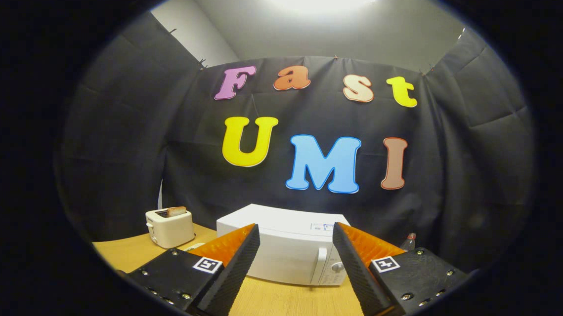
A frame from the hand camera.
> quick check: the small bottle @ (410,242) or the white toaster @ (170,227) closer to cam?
The small bottle
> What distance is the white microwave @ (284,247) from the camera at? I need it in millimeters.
~370 millimeters
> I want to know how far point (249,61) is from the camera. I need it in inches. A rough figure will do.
~39 inches
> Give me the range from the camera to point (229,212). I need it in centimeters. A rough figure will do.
~77 centimeters
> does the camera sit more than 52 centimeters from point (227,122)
Yes
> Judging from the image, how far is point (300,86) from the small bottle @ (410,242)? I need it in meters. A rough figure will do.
~0.99 meters
